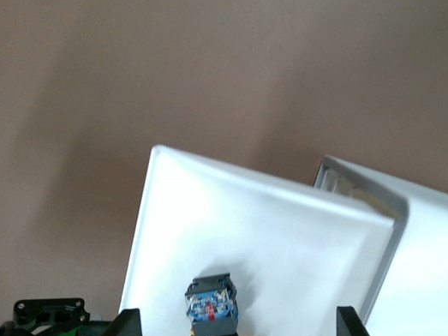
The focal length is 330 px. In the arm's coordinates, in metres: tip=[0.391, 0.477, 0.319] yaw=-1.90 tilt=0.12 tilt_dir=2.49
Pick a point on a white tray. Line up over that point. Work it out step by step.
White tray: pixel (301, 248)
Going straight down, the gripper lands at: (250, 236)
Offset right in the image ≈ 0.040 m
Offset up in the image ≈ -0.010 m
Image right, in the arm's axes = (cos(yaw), sin(yaw)) = (cos(-1.90), sin(-1.90)) = (-0.323, -0.946)
Image up, in the arm's axes = (-sin(yaw), cos(yaw)) = (0.946, -0.323)
Move = offset right × image right + offset up × image up = 0.040 × (-0.323, -0.946) + (-0.010) × (0.946, -0.323) = (-0.022, -0.035) m
New position = tip + move = (0.391, 0.477) + (-0.022, -0.035) = (0.369, 0.442) m
Length of the move = √((-0.022)² + (-0.035)²) = 0.041 m
Already lined up (within 0.02 m)? 0.041 ≥ 0.02, so no
